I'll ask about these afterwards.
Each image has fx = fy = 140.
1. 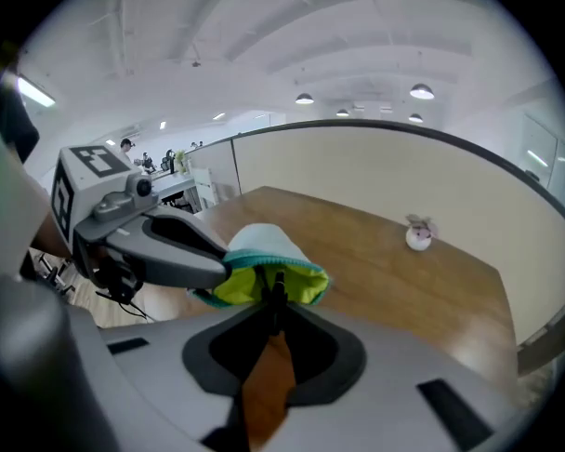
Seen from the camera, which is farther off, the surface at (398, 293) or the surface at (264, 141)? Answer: surface at (264, 141)
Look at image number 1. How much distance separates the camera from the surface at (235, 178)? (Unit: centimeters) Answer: 89
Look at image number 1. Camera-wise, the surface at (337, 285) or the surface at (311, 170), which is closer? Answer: surface at (337, 285)
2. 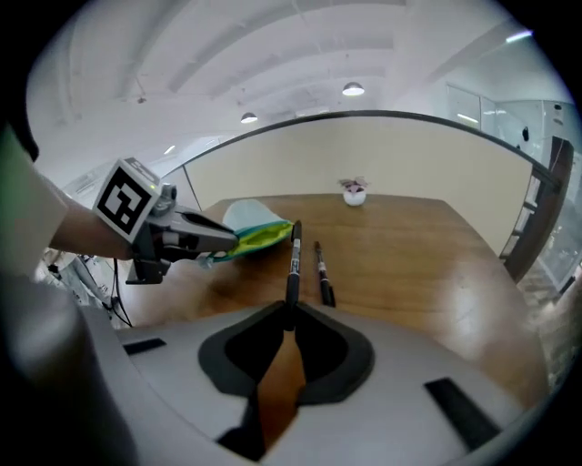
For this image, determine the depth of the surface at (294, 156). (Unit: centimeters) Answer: 45
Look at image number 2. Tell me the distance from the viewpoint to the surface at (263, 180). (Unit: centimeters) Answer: 55
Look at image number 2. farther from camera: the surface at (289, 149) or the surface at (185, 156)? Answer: surface at (185, 156)
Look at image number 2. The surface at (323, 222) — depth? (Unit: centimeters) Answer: 32
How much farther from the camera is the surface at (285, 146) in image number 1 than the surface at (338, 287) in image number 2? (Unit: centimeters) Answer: 35
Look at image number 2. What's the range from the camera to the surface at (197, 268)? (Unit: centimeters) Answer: 25
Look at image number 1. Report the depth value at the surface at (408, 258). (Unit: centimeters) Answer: 25
